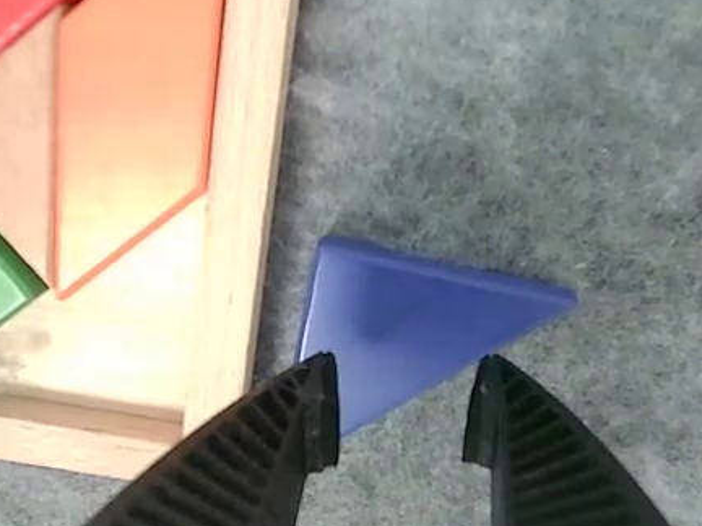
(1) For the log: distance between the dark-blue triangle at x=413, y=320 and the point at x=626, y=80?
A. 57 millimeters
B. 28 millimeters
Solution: A
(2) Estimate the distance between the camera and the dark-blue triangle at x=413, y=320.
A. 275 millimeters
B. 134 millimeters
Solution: B
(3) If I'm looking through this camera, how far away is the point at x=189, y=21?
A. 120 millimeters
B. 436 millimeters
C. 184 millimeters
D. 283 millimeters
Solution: A
